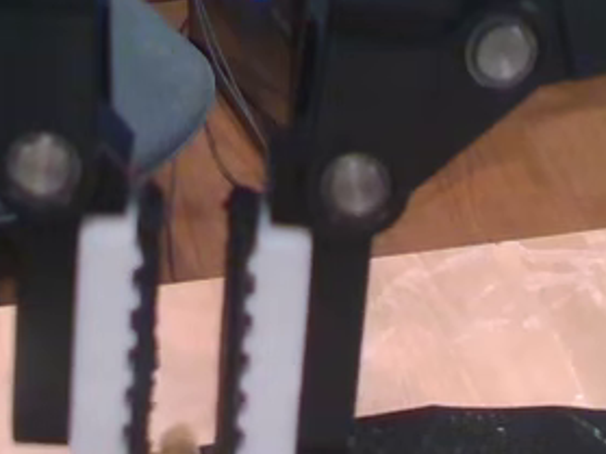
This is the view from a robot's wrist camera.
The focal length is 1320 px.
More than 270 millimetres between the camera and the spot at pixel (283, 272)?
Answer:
nope
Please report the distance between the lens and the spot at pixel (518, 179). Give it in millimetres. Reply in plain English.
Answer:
The distance between the lens and the spot at pixel (518, 179) is 2047 millimetres.
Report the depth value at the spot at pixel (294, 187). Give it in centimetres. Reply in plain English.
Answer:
The spot at pixel (294, 187) appears at a camera distance of 14.1 centimetres.
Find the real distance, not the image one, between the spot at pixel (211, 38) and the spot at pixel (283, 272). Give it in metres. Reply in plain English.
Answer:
The distance of the spot at pixel (211, 38) from the spot at pixel (283, 272) is about 1.976 metres.
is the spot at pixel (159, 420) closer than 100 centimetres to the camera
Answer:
yep
